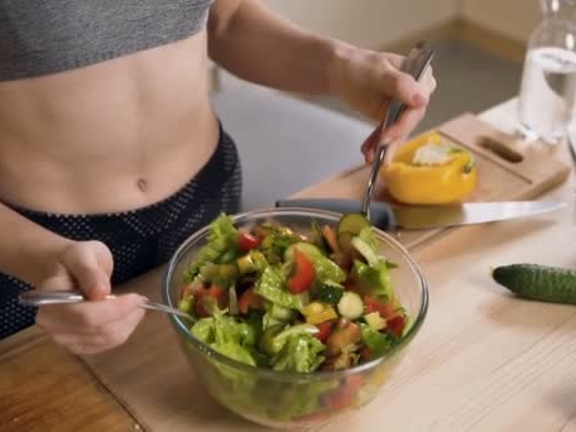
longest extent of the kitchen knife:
31 centimetres
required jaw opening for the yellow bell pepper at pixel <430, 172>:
8 centimetres
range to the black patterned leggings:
135 centimetres
